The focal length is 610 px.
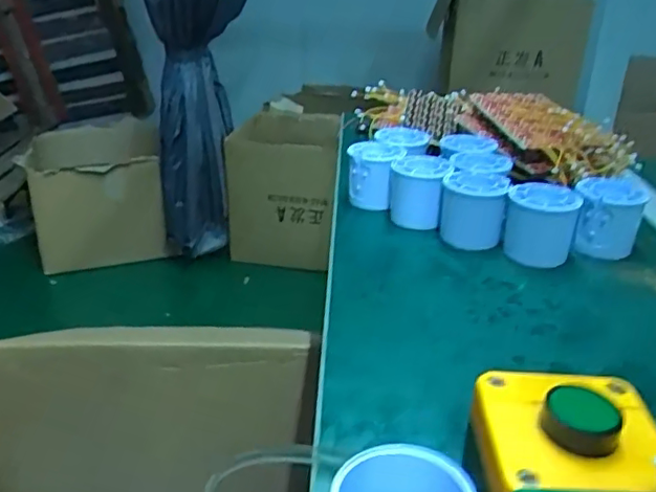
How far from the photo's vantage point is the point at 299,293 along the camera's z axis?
80.03 inches

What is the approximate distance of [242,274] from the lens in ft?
6.758

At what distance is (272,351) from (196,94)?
46.03 inches

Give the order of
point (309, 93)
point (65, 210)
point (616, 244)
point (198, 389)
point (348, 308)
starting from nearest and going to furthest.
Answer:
point (348, 308) → point (616, 244) → point (198, 389) → point (65, 210) → point (309, 93)

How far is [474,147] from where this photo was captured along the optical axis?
0.600m

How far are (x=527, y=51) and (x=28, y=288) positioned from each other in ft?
6.343

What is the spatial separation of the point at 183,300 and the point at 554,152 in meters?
1.645

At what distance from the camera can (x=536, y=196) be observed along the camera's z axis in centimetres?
49.0

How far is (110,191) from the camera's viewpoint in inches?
73.23

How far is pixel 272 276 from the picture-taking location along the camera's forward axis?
2.079 meters

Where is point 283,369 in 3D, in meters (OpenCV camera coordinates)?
(-0.066, 0.182, 0.894)

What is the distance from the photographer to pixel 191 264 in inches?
81.88

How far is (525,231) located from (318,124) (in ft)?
5.786

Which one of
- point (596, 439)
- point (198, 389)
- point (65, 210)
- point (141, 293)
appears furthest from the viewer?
point (141, 293)

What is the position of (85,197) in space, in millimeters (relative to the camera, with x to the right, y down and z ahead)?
(-749, -150, 1872)

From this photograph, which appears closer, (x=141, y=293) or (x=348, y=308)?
(x=348, y=308)

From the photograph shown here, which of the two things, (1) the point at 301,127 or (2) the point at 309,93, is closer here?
(1) the point at 301,127

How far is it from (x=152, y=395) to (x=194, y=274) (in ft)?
3.935

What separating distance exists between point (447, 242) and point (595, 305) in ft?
0.440

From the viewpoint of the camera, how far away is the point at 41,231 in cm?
196.0

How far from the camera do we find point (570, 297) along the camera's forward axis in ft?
1.453

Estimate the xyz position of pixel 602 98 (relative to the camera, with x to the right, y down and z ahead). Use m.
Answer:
(0.395, -0.212, 0.874)
